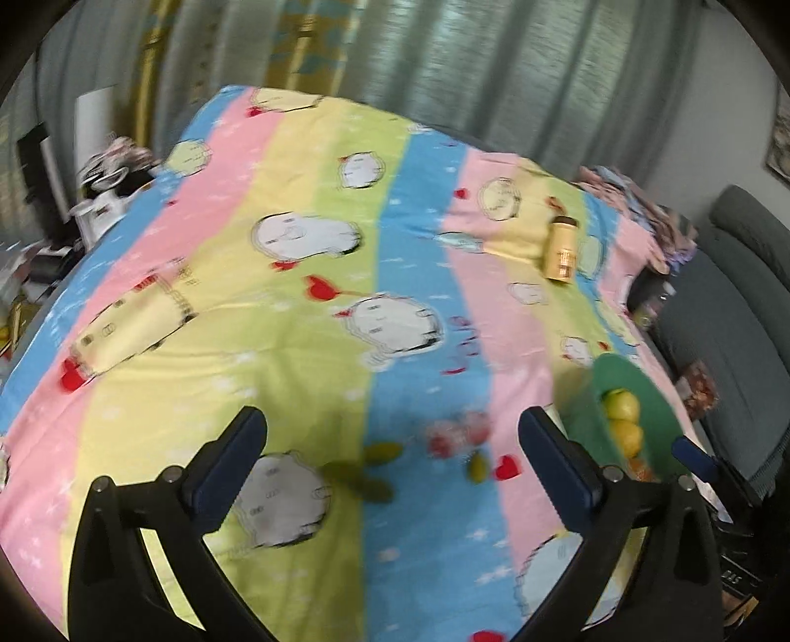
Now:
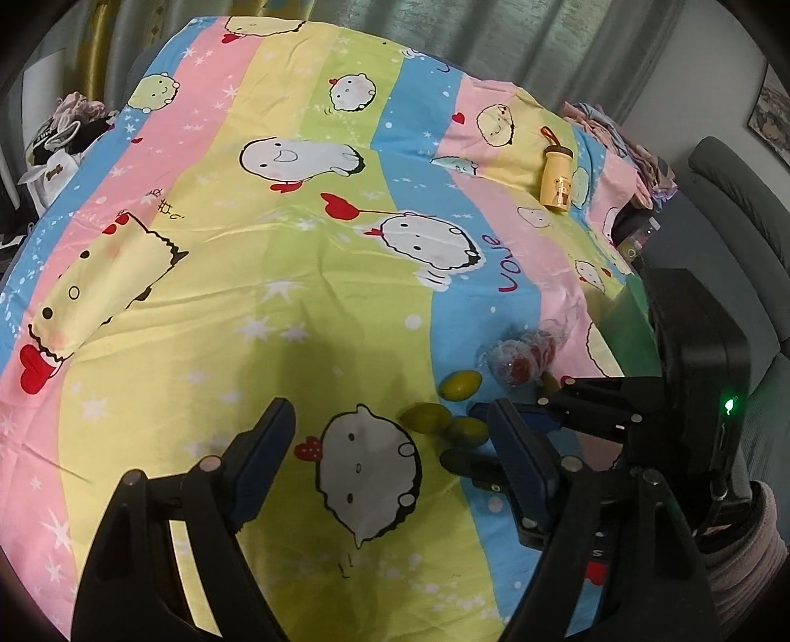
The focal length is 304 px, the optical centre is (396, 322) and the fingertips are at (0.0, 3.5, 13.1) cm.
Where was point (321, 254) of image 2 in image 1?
[285, 333]
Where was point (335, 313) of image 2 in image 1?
[284, 381]
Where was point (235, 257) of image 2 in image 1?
[223, 328]
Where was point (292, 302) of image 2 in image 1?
[254, 369]
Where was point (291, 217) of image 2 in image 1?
[272, 298]
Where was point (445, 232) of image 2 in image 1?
[411, 314]
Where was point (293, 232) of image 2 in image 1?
[269, 312]
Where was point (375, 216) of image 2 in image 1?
[350, 297]
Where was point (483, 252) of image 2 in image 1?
[445, 334]
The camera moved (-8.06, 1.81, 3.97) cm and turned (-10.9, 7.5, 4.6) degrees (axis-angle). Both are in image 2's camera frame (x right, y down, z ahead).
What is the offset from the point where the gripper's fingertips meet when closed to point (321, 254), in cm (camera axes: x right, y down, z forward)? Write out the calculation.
Same point in image 1: (285, 333)
Lens distortion: small
With the camera's turn undone = (285, 333) rotated by (10.9, -7.5, -4.6) degrees = (235, 285)
Parallax in x = 235 - 321 = -86 px
Pixels from centre = 235 - 396 = -161 px
Depth = (focal length * move right - pixels from centre * move ahead) / parallax = (304 * (-8.06) - (-161) * 3.97) / (-86) = (-2450.24 - (-639.17)) / (-86) = -1811.07 / (-86) = 21.1 cm
Right of the camera: about -5.4 cm
Down from the camera: about -4.9 cm
From the fingertips = (right, down, depth) - fingertips = (-5.4, -4.9, 21.1) - (0.0, 3.5, 13.1) = (-5.4, -8.4, 8.0) cm
Is that point where the fingertips would close? no
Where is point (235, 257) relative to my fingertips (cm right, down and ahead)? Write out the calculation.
Same point in image 1: (223, 328)
Lens distortion: too large to triangulate
Depth by eye: about 18.1 cm
Right of the camera: about -10.9 cm
Down from the camera: about -4.4 cm
From the fingertips = (right, down, depth) - fingertips = (-10.9, -4.4, 18.1) - (0.0, 3.5, 13.1) = (-10.9, -7.9, 5.0) cm
Is that point where the fingertips would close? no
